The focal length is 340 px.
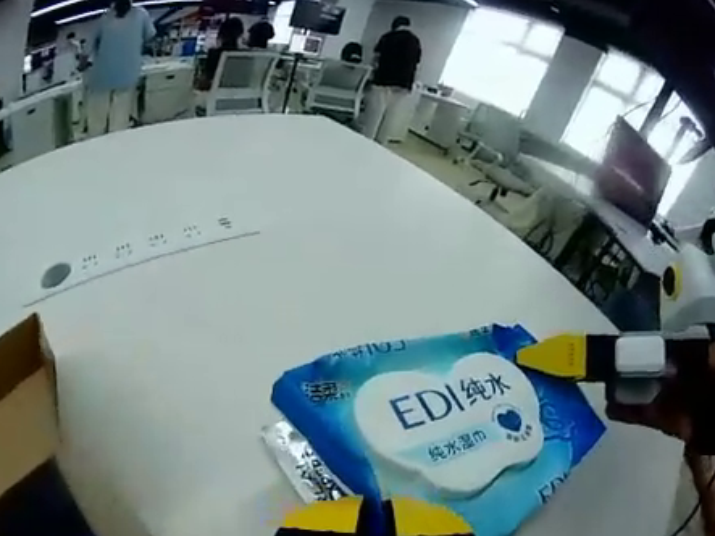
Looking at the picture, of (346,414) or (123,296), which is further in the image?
(123,296)

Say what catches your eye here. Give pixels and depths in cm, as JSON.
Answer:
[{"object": "wipes pack", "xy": [443, 430], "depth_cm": 12.7}, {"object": "table", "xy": [250, 194], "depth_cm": 45.8}]

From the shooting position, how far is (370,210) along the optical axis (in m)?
0.50

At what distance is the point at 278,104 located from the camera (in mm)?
3246

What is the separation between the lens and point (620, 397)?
0.14 metres

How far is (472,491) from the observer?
10.8 centimetres

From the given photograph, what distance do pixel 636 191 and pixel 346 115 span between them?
2.60m

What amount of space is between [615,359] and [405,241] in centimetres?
32.7

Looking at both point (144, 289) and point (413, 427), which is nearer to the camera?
point (413, 427)

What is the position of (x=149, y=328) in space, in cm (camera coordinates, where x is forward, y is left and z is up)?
(24.3, 17.4, -4.1)

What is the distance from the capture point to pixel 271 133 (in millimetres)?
728

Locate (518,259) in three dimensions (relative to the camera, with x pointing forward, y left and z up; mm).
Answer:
(516, -262, 23)

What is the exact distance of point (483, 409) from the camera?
0.471 feet

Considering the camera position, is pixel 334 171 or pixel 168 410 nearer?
pixel 168 410

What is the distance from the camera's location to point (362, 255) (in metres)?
0.40

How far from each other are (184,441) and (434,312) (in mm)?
264

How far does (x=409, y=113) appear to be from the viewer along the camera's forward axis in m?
3.41

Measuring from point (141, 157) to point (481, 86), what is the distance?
4.46 m
